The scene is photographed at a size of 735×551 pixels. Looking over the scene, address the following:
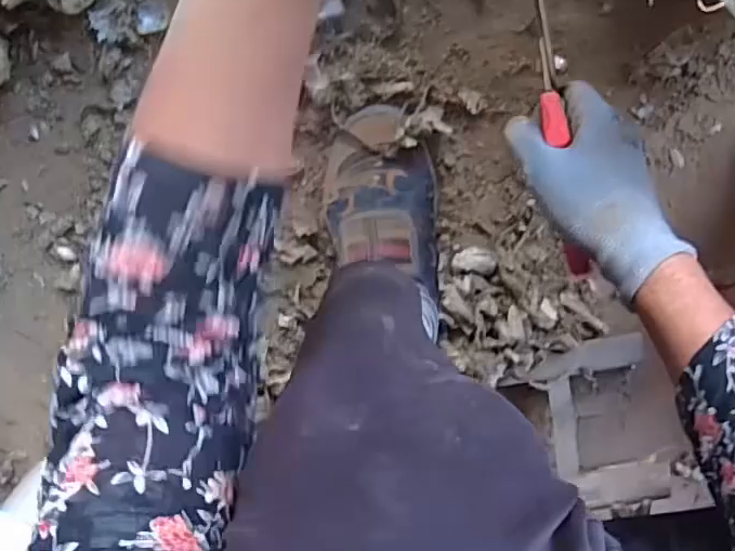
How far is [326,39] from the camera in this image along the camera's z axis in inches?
19.03

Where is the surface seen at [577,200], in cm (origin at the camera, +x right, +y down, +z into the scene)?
(11.7, -4.2, 35.7)

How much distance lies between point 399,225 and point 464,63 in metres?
0.134

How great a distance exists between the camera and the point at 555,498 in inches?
7.95

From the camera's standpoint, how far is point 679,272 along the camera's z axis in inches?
13.02

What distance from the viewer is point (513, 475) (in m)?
0.203

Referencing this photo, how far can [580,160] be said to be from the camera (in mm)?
356

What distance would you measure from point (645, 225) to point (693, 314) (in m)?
0.055

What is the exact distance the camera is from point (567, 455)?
60.7 centimetres

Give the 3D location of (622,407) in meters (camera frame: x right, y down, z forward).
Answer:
(0.273, 0.141, 0.669)

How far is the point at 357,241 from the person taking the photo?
1.722 feet

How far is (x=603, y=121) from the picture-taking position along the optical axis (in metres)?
0.364

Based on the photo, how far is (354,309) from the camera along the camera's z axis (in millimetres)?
328

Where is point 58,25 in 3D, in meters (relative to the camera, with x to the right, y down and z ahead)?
(-0.263, -0.214, 0.496)
